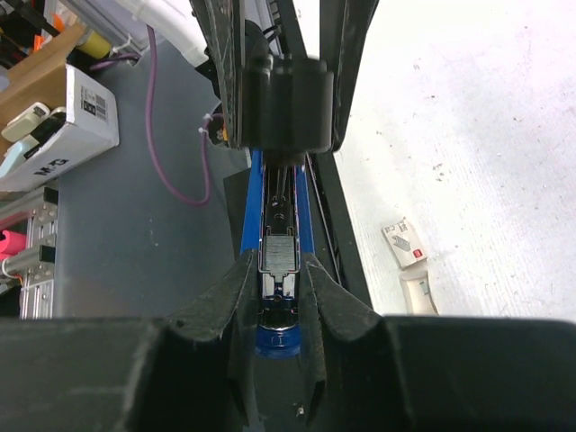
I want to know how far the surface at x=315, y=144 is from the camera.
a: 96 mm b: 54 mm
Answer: a
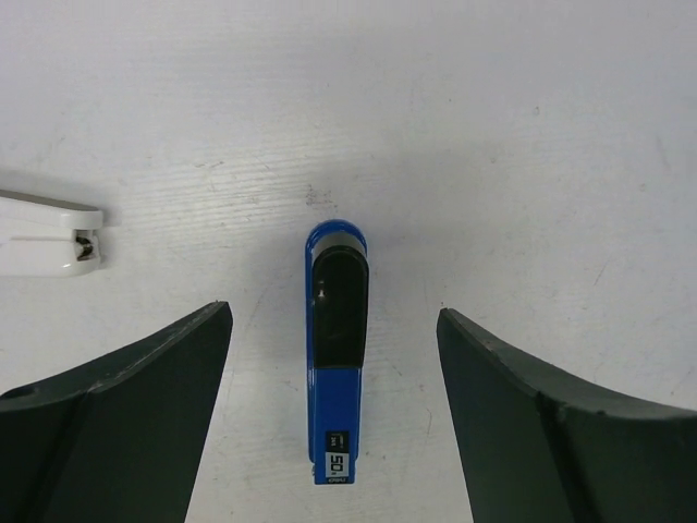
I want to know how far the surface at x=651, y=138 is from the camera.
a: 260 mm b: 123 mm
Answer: a
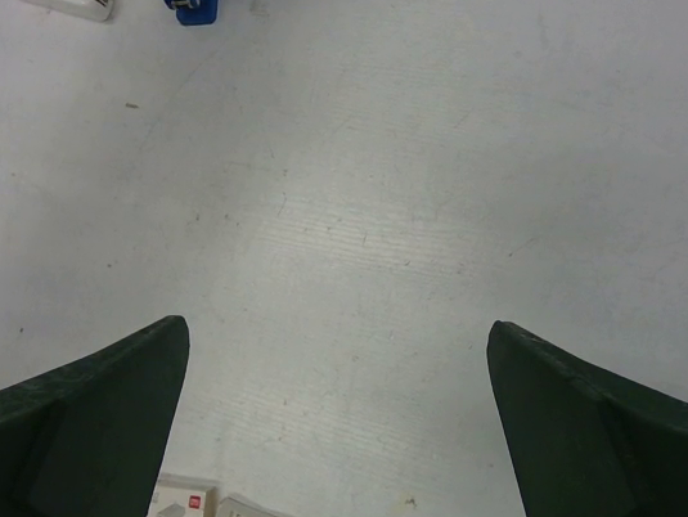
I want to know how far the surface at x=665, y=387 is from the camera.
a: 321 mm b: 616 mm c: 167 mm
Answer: a
